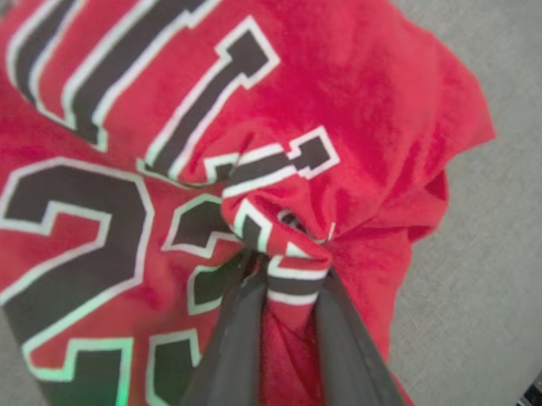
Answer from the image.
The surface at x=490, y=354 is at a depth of 7 in.
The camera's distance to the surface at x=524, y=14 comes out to 8 in.
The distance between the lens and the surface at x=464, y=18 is 7 in.
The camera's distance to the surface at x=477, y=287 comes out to 7 in.
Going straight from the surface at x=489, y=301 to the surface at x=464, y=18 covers 8 in.
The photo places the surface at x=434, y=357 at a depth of 7 in.
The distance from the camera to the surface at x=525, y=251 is 7 in.
